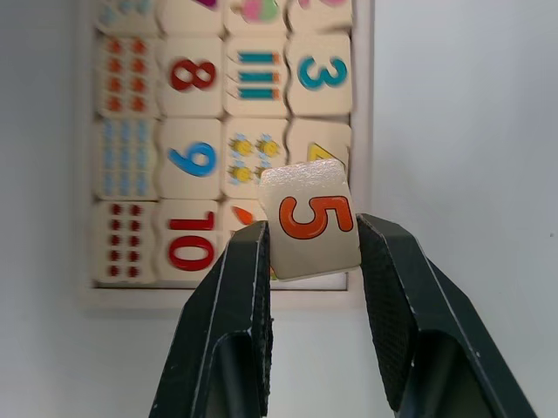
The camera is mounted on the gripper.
- Tell me if the surface at 418,84 is farther away than the surface at 318,270. Write 1 for yes and 0 for no.
- 1
- what depth is the tile near 309,219 at
- ~3.9 inches
- For my depth test, please say which of the surface at 368,226 and the surface at 219,240 is the farther object.
- the surface at 219,240
- How far is the tile near 309,219 from the surface at 368,226?
- ~0.7 inches
- How far off is the surface at 219,240 from the surface at 189,32?
- ~3.6 inches
- Please tell me the depth of the surface at 157,62 as seen from the camera.
- ~5.8 inches
- Q: distance between the surface at 157,62 and the surface at 318,270?
- ~4.5 inches
